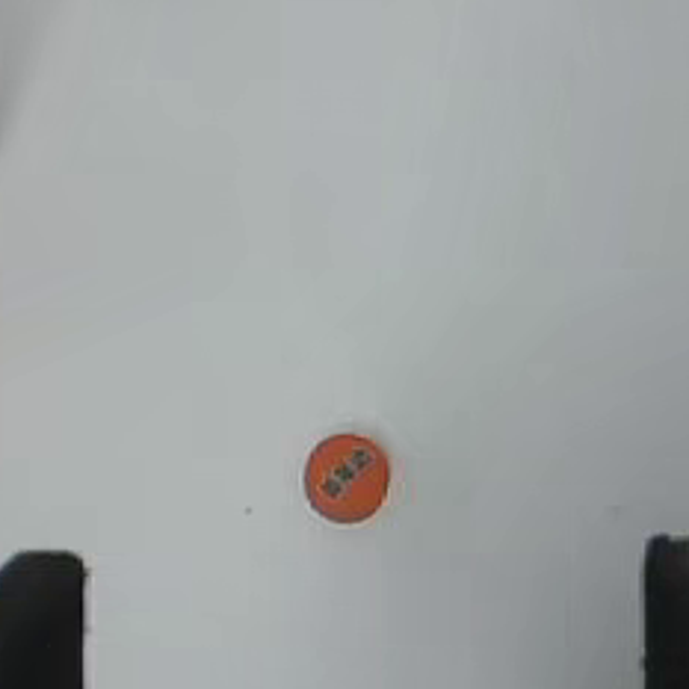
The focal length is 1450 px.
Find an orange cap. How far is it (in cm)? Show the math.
Location: (344, 477)
Edges: (347, 436), (347, 521)
Span in pixels = 521 - 436 = 85 px
Physical span ≈ 2.9 cm
Distance from the camera = focal length * physical span / span in pixels = 1450 * 2.9 / 85 = 49.5 cm
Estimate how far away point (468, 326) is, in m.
0.524
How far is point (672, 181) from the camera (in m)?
0.546
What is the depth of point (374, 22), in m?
0.561
